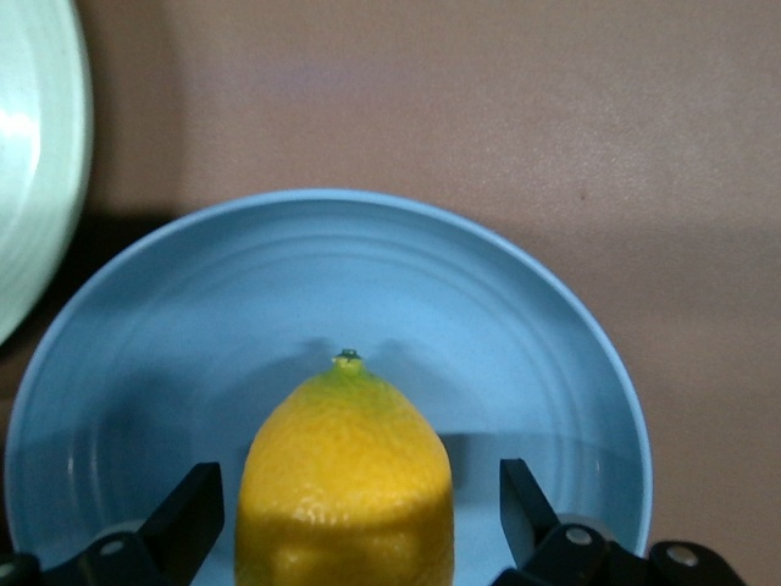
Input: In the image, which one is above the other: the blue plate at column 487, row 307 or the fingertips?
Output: the blue plate at column 487, row 307
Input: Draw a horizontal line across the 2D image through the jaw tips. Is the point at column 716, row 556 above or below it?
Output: below
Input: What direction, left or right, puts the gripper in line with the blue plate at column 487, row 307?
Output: right
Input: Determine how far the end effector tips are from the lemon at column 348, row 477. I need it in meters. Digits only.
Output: 0.058
